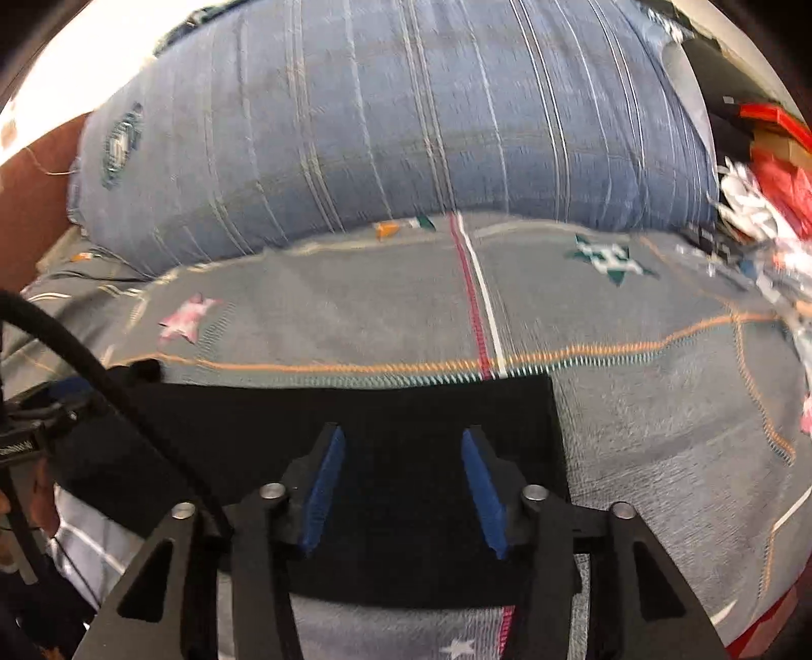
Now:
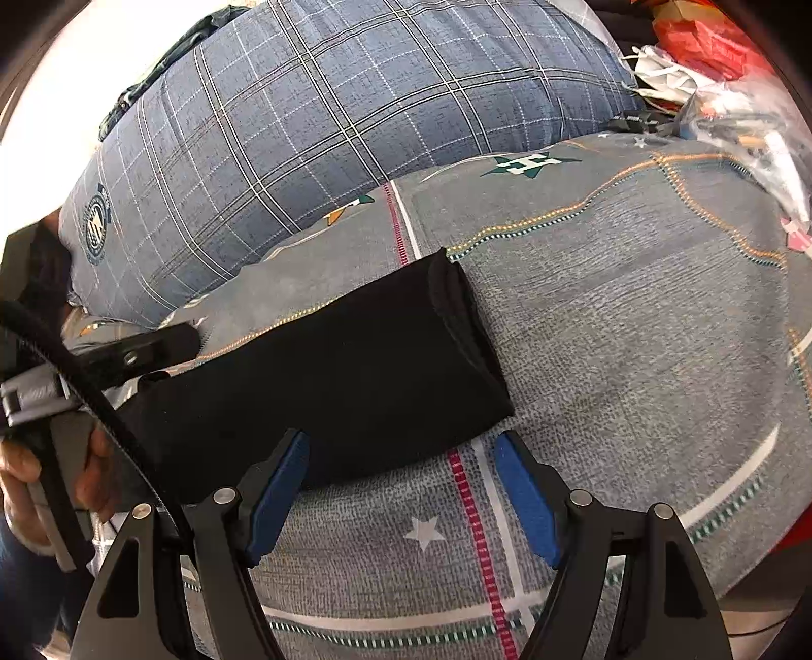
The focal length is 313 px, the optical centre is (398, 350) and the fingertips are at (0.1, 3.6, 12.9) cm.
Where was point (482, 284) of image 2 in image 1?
[567, 422]
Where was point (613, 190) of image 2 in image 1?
[692, 342]
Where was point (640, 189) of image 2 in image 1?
[713, 348]
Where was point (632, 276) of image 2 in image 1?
[688, 455]
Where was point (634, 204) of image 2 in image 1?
[704, 364]
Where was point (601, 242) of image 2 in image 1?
[671, 402]
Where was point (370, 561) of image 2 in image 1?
out of view
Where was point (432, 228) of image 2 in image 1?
[513, 312]
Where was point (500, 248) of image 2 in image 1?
[586, 377]
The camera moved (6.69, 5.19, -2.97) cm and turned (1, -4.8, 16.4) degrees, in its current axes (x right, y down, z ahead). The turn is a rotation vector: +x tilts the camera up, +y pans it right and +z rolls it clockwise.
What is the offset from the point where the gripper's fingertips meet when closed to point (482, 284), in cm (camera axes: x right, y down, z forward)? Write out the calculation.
Match in image 1: (567, 422)
Lens distortion: too large to triangulate
Depth ≈ 18.1 cm
Right of the camera ≈ 5.0 cm
Down from the camera ≈ -4.0 cm
From the fingertips = (right, down, depth) − fingertips = (5.0, -4.0, 18.1) − (0.1, 3.6, 12.9) = (4.9, -7.6, 5.2) cm
Between the fingers? no
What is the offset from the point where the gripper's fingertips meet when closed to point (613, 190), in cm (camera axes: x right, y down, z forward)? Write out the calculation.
Match in image 1: (692, 342)
Lens distortion: too large to triangulate
Depth ≈ 17.9 cm
Right of the camera ≈ 16.9 cm
Down from the camera ≈ -12.6 cm
From the fingertips = (right, down, depth) − fingertips = (16.9, -12.6, 17.9) − (0.1, 3.6, 12.9) = (16.8, -16.2, 5.0) cm
Between the fingers? no
